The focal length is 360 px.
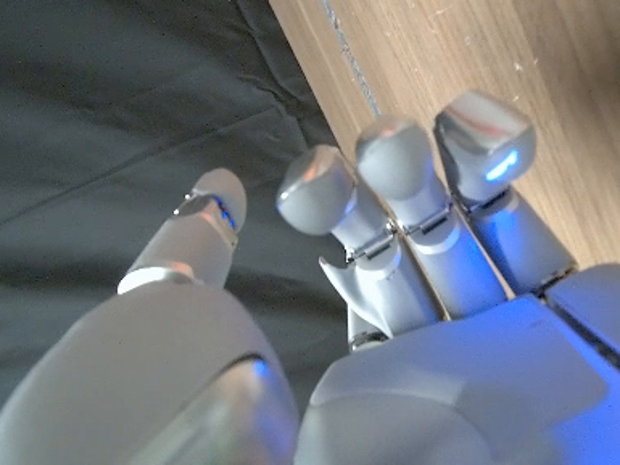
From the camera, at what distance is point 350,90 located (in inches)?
16.96

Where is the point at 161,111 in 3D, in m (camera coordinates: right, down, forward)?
(-0.241, -0.188, 0.661)

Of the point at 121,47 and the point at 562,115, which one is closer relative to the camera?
the point at 562,115

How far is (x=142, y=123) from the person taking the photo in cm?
66.1

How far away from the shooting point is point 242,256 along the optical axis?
0.682 m

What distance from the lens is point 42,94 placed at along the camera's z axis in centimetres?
65.3

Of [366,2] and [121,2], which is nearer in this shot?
[366,2]

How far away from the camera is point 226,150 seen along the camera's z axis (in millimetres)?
669

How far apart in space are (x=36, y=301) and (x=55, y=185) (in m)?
0.175

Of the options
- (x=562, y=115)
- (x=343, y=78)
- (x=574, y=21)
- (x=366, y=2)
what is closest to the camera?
(x=574, y=21)

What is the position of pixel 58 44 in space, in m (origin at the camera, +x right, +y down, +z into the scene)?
(-0.387, -0.275, 0.651)

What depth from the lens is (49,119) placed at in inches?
25.81

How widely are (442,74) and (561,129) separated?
0.319 ft

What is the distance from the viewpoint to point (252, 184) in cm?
67.5

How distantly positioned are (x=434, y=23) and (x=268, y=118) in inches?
19.08

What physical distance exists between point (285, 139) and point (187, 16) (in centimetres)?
24.1

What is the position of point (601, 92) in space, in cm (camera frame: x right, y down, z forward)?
(11.6, -5.2, 12.5)

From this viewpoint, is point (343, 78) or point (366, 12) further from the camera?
point (343, 78)

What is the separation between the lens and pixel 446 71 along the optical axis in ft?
0.721

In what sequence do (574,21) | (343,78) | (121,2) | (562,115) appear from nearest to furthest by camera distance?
(574,21), (562,115), (343,78), (121,2)

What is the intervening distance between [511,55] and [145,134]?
0.624 meters

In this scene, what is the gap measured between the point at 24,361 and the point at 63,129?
349 mm

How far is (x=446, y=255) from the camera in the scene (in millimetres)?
89
